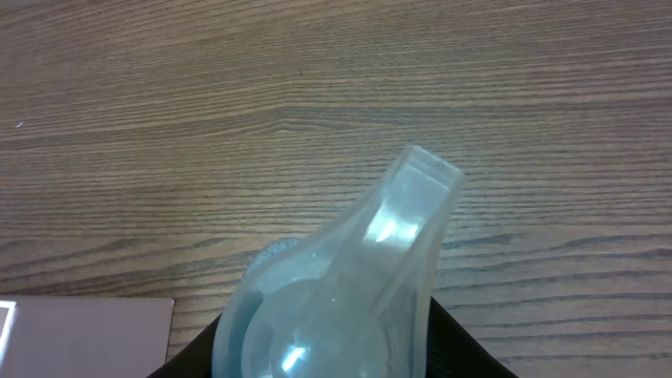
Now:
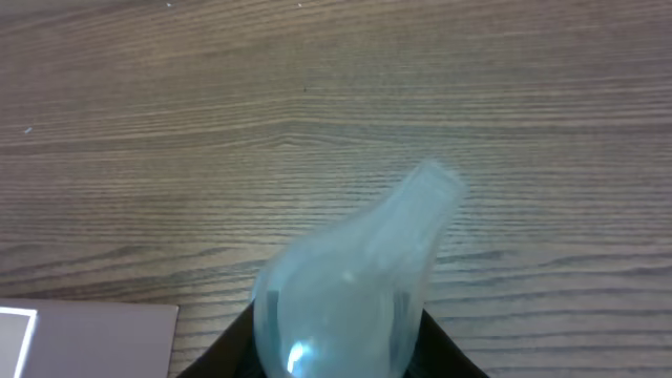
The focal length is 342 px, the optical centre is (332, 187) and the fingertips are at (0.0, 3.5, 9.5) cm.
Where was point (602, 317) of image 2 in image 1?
[619, 302]
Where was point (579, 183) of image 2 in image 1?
[591, 161]
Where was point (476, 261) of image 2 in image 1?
[484, 246]
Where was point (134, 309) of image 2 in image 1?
[126, 303]
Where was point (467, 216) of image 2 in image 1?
[473, 199]
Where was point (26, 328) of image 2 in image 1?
[5, 322]
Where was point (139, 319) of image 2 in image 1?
[131, 313]
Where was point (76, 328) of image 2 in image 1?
[60, 322]
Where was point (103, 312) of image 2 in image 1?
[91, 305]
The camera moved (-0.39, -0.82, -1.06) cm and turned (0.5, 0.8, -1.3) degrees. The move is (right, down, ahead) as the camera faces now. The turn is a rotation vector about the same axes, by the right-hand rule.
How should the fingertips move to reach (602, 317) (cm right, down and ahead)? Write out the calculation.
In image 1: (619, 302)
Lens distortion: small
With the camera's turn undone = (619, 302) rotated by (-0.5, -0.8, 1.3) degrees = (609, 310)
Disparity in x = 609 - 602 = 7 px, too small to triangulate
Estimated depth ≈ 20.0 cm
Right of the camera ≈ 16.0 cm
Down from the camera ≈ 7.7 cm
Offset = (right, down, depth) - fingertips = (16.0, 7.7, 20.0) - (0.0, 3.5, 9.5) = (16.0, 4.2, 10.5) cm
Between the fingers? no
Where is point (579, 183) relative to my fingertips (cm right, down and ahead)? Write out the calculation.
In image 1: (591, 161)
Lens distortion: small
With the camera's turn undone = (591, 161) rotated by (-0.5, -0.8, 1.3) degrees = (584, 170)
Disparity in y = 170 - 183 = -13 px
Pixels from centre = 170 - 187 = -17 px
Depth = (focal length * move down - pixels from centre * move ahead) / disparity = (342 * (-0.82) - (-17) * (-1.06)) / (-13) = (-280.44 - 18.02) / (-13) = -298.46 / (-13) = 23.0 cm
Right of the camera ≈ 16.8 cm
Down from the camera ≈ -0.3 cm
Offset = (right, down, depth) - fingertips = (16.8, -0.3, 23.0) - (0.0, 3.5, 9.5) = (16.8, -3.8, 13.5) cm
Between the fingers? no
